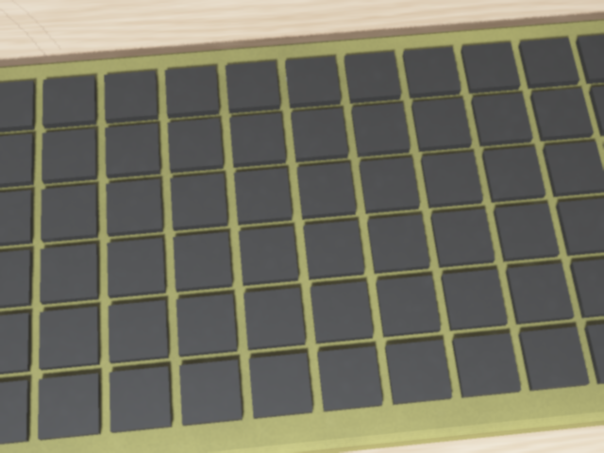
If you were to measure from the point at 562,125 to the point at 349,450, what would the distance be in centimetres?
11.8

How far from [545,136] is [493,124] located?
16 mm

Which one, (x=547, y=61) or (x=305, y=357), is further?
(x=547, y=61)

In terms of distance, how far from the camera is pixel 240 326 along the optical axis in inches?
9.64

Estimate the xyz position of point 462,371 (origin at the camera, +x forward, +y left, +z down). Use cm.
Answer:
(23.8, -4.4, 4.0)

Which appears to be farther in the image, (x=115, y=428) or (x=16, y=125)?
(x=16, y=125)

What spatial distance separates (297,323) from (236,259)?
0.027 m

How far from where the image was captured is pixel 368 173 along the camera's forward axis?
0.261 meters

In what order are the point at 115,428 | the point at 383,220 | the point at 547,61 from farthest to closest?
the point at 547,61 → the point at 383,220 → the point at 115,428

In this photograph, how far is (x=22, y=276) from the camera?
0.809 feet

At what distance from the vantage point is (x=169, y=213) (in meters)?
0.258

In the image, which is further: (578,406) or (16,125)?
(16,125)

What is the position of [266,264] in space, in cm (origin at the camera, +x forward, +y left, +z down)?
(24.9, 1.0, 1.1)

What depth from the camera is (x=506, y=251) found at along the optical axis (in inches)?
9.90

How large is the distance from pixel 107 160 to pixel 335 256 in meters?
0.075

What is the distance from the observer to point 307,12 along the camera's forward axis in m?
0.303

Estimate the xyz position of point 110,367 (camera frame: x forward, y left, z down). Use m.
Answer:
(0.240, 0.053, 0.039)

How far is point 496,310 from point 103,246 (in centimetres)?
11.5

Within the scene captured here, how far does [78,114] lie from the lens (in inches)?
10.51

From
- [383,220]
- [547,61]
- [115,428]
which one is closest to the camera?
[115,428]

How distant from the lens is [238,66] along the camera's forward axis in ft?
0.900

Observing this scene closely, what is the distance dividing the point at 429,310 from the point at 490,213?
37 mm

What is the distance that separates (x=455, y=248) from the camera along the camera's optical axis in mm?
252
